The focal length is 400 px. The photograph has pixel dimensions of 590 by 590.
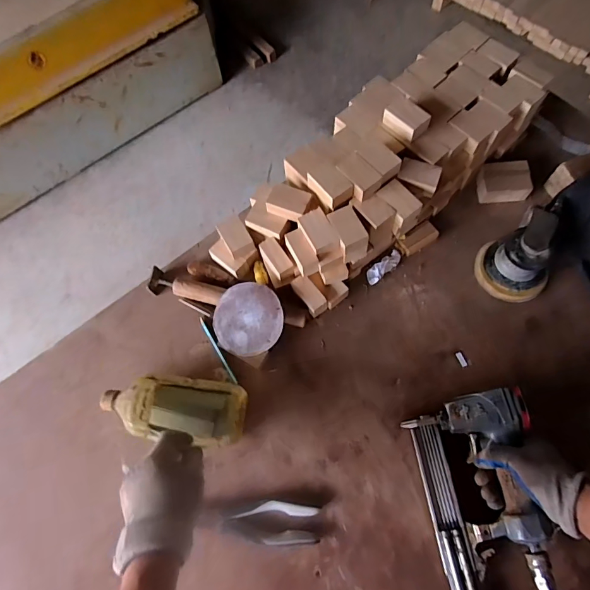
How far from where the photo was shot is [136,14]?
1.427 metres

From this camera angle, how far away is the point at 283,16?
6.317ft

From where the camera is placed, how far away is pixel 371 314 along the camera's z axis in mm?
664

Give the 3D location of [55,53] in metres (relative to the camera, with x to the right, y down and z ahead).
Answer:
(-0.798, -0.804, 1.391)

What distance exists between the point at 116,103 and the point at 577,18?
1.839m

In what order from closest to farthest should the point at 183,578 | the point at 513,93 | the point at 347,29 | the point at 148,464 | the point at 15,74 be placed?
the point at 148,464 → the point at 183,578 → the point at 513,93 → the point at 15,74 → the point at 347,29

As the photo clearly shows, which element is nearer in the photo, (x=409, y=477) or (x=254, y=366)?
(x=409, y=477)

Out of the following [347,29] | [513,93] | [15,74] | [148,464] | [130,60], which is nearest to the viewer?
[148,464]

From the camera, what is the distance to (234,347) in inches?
25.01

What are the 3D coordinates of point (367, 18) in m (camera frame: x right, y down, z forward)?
(0.348, -1.307, 1.957)

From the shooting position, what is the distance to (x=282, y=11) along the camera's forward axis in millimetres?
1924

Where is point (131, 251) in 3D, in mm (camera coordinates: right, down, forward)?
(-652, -170, 1621)

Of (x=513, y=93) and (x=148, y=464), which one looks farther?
(x=513, y=93)

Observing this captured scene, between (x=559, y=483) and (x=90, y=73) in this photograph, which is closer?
(x=559, y=483)

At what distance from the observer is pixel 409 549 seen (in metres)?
0.530

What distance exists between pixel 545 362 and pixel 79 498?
29.03 inches

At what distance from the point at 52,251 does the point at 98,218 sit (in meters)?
0.219

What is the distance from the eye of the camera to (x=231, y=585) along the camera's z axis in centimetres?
53.5

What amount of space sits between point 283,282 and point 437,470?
0.366 metres

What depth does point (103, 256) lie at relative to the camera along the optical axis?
5.323 ft

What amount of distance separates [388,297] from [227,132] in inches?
53.75

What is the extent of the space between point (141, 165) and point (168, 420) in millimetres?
1390

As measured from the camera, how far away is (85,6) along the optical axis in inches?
53.59
